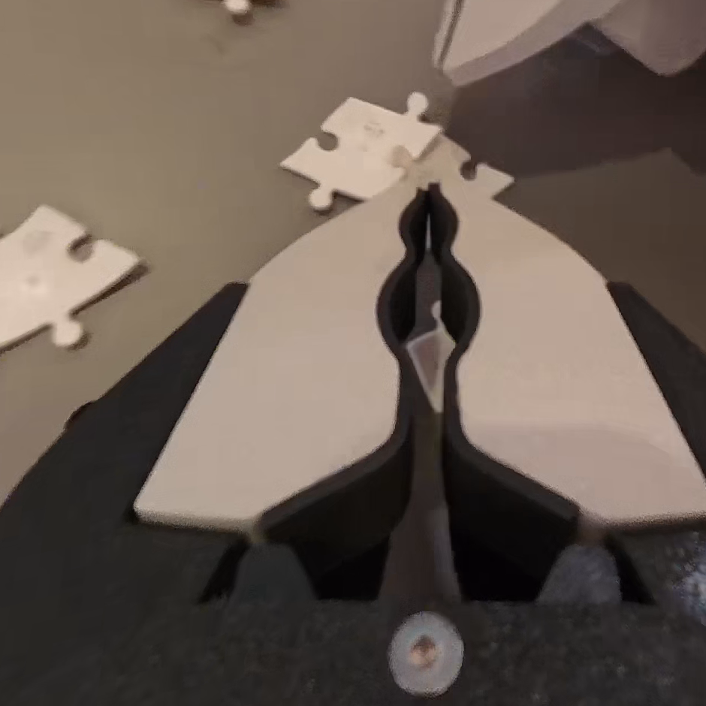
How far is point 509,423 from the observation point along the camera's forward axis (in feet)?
0.243

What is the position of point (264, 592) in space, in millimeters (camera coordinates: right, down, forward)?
(-7, 21, 64)

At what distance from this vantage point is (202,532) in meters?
0.070

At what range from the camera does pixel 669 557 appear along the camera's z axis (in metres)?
0.061

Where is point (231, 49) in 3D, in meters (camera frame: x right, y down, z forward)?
(-0.032, -0.083, 0.155)

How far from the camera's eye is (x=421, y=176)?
0.159m

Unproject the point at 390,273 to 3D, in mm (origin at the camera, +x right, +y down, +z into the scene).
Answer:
(7, -14, 97)

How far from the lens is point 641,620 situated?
54mm

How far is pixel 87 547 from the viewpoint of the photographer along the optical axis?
2.74 inches

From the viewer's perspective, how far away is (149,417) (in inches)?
3.17

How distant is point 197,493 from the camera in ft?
0.238

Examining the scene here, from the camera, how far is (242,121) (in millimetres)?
154
